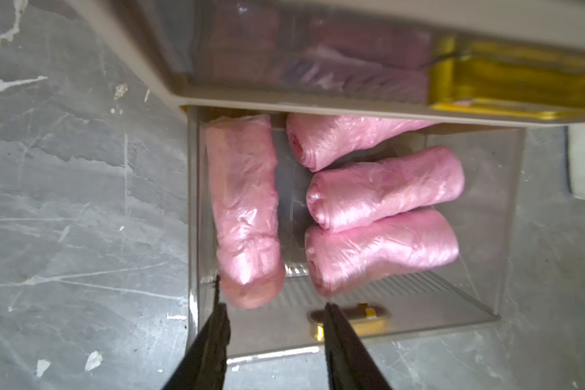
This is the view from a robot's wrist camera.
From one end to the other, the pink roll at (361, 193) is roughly 10.2 cm.
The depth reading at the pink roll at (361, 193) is 14.9 cm.
